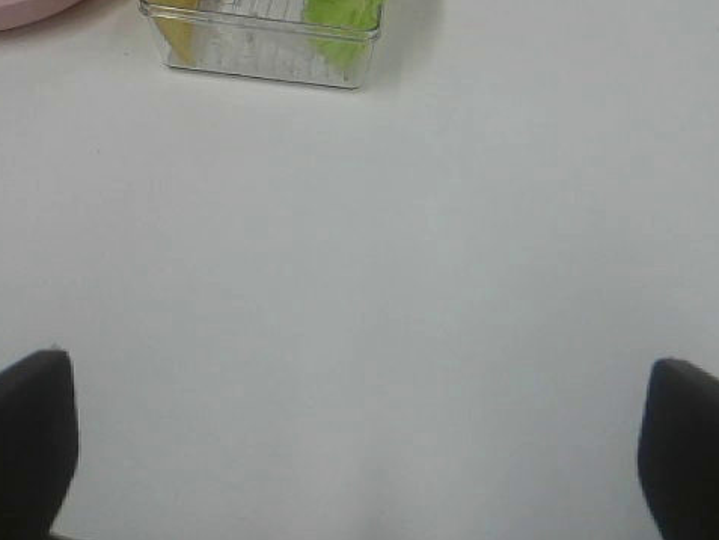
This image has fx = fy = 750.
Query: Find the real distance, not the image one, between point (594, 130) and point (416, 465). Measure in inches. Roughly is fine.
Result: 9
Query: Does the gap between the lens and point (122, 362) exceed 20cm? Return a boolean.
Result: true
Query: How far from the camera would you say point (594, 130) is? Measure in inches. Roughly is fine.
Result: 17
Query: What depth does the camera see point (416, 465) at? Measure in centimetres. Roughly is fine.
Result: 33
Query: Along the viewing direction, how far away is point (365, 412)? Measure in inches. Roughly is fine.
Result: 13
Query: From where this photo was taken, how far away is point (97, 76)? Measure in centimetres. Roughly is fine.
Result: 43
